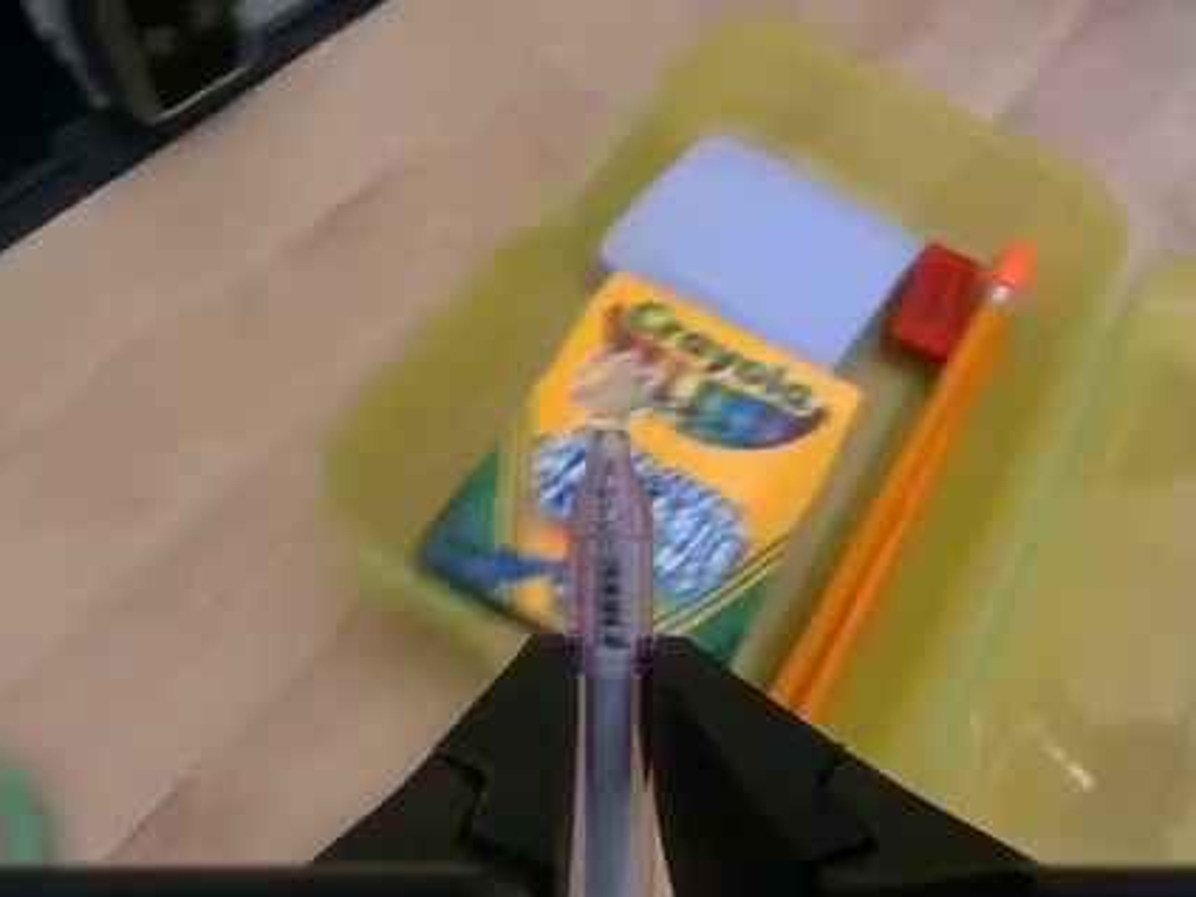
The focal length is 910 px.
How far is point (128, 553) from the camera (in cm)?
22.8
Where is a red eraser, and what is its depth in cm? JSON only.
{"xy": [937, 298], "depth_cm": 27.4}
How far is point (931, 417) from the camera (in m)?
0.261
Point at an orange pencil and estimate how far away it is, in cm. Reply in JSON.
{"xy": [909, 485], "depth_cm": 25.2}
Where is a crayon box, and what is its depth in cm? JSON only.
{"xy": [660, 465], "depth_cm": 21.9}
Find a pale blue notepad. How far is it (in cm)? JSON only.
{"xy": [750, 241], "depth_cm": 27.3}
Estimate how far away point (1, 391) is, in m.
0.246
